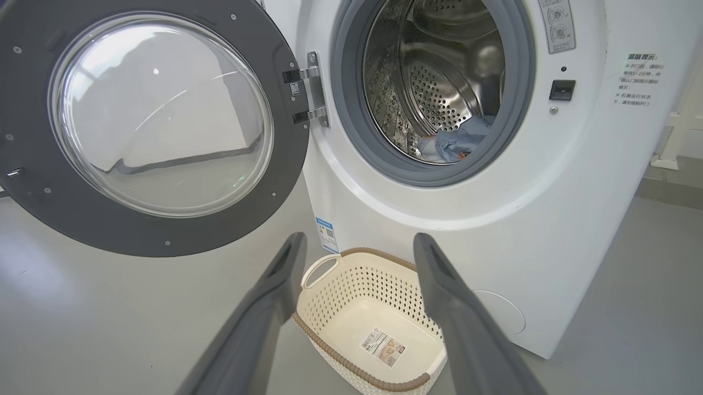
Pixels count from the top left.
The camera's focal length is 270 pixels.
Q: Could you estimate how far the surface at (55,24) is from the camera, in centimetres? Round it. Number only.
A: 28
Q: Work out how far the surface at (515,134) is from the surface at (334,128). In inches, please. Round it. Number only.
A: 12
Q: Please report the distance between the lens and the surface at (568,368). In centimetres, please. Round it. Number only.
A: 44
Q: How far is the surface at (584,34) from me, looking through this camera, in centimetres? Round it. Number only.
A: 25
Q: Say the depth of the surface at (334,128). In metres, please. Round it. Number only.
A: 0.53
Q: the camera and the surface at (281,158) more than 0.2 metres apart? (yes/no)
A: Yes
